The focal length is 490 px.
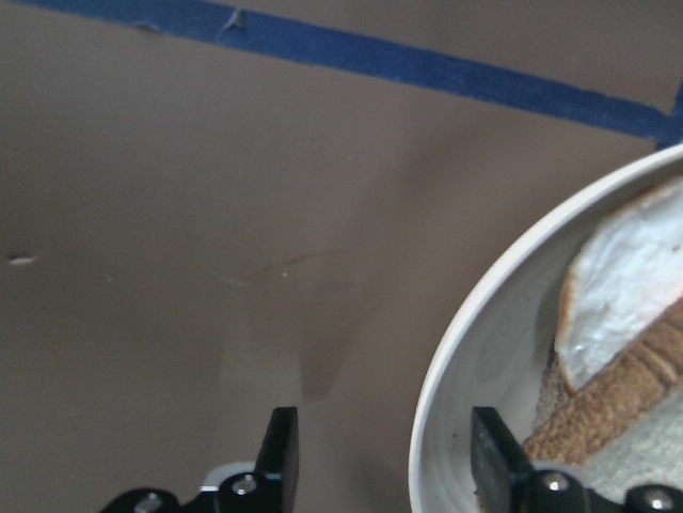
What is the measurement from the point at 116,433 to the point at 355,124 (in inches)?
5.03

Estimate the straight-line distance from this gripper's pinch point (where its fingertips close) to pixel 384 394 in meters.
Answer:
0.017

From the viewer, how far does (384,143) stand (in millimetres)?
142

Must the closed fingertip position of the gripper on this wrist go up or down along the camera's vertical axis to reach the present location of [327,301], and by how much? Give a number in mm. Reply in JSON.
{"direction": "up", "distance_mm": 44}

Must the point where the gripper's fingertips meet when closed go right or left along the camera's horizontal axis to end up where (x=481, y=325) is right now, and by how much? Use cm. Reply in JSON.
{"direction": "right", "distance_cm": 3.3}

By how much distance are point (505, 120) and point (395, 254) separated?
5.1 cm

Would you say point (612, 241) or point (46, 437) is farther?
point (46, 437)

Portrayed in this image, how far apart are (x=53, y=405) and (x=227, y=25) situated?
0.129 metres

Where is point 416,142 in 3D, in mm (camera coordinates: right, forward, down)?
(20, 144, -33)

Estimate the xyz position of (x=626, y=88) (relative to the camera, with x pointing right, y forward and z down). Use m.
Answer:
(0.083, 0.146, -0.050)

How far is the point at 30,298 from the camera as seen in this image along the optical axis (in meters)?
0.144

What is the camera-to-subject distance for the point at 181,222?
0.142 meters

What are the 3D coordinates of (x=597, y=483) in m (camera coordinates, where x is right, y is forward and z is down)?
(0.085, 0.167, 0.077)

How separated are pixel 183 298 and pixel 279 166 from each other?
0.050 meters

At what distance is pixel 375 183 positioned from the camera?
0.146 metres

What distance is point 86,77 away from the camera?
0.412 ft

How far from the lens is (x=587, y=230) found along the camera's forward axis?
0.141m

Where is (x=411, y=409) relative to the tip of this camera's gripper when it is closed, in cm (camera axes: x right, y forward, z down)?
(1.2, 1.8, -0.3)

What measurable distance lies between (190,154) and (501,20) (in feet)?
0.303

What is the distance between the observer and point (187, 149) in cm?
13.5

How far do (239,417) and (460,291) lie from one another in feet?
0.284

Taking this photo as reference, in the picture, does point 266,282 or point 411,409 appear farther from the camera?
point 411,409

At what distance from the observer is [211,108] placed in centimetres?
13.2

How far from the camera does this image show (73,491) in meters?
0.171
